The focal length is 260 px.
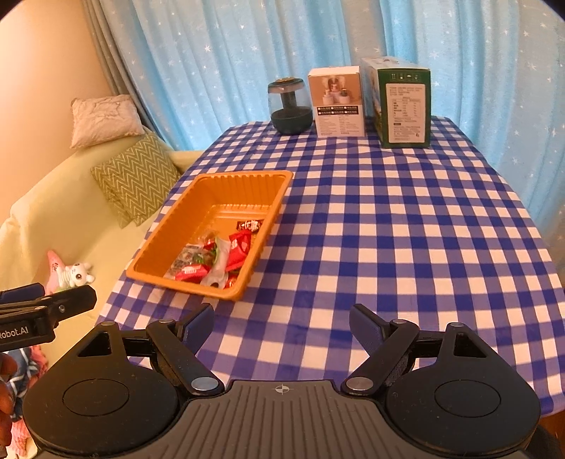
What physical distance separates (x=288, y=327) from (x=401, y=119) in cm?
51.9

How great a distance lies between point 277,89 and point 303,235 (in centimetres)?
48.2

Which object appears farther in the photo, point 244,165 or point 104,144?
point 104,144

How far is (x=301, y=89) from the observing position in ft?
2.20

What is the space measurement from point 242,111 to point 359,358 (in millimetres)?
1167

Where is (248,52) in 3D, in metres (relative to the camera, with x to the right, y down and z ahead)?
(-0.137, -0.781, 0.860)

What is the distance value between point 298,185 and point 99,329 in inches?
19.90

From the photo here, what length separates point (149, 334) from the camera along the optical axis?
0.08 metres

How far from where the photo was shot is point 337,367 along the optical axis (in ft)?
0.92

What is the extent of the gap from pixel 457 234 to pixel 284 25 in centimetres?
88.7

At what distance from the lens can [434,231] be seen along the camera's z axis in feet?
1.26

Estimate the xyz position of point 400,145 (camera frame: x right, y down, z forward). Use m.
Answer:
(0.292, -0.243, 0.571)

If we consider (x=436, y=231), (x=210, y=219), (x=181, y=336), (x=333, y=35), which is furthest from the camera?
(x=333, y=35)

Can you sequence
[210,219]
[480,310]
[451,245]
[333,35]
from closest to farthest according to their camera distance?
[480,310], [451,245], [210,219], [333,35]

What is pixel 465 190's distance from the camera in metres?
0.43

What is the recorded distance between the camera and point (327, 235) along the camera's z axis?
1.409 ft

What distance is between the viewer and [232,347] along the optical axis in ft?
1.06

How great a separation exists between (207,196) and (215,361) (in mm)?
348

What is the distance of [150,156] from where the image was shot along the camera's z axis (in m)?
1.22

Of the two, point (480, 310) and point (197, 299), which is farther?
point (197, 299)

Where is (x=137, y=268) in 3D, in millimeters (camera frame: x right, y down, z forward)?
(-236, 39, 386)

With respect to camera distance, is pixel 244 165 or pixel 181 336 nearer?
pixel 181 336

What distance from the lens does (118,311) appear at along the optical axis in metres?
0.40
